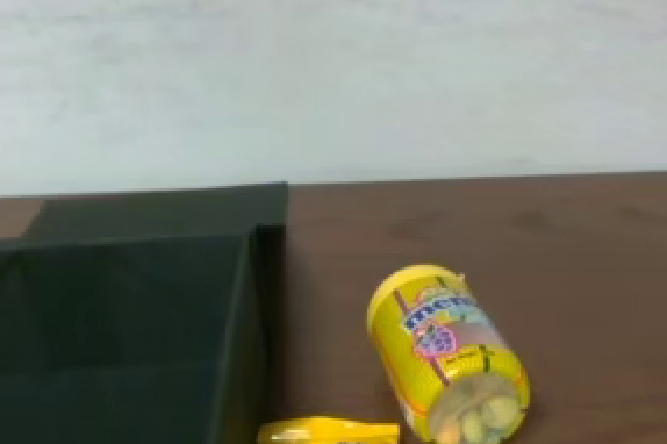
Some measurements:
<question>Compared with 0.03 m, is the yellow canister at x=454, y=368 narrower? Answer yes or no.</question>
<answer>No</answer>
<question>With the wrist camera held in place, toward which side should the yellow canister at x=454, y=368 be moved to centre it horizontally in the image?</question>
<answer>Left</answer>
